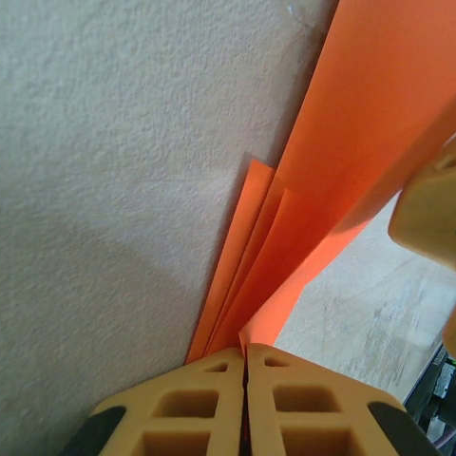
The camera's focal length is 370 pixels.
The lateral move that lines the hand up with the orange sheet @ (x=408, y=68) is 3.6 centimeters right.
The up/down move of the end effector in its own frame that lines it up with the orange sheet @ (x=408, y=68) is 6.7 centimeters up.
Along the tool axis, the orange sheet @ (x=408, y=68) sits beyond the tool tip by 2.0 centimeters.
